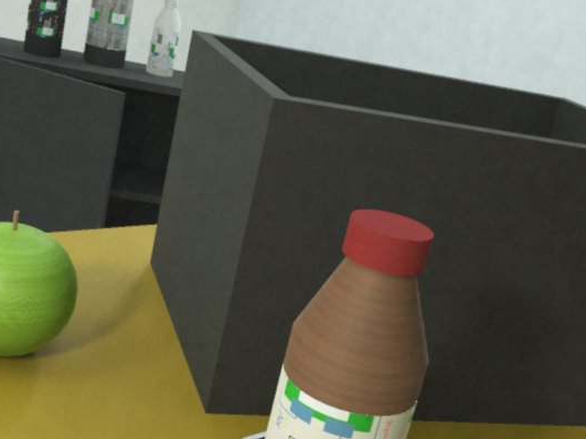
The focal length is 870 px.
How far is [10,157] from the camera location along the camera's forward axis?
1.728 m

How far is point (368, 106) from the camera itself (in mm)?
628

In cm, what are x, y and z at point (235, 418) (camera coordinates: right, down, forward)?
(-3.0, 10.5, 45.7)

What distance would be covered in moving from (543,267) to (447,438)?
10.9 cm

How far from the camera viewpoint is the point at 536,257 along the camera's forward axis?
482 mm

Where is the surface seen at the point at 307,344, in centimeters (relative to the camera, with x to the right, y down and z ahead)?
(0.5, 4.4, 30.7)

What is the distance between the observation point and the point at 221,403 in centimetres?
45.5

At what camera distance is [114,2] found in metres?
1.795

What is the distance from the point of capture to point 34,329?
17.35 inches

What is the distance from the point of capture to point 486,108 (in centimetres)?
65.7

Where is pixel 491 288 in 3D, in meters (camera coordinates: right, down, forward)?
(0.109, 0.038, 0.480)

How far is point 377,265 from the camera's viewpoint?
29.8cm

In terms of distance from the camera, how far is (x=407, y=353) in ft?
0.998

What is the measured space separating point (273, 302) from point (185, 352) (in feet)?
0.295
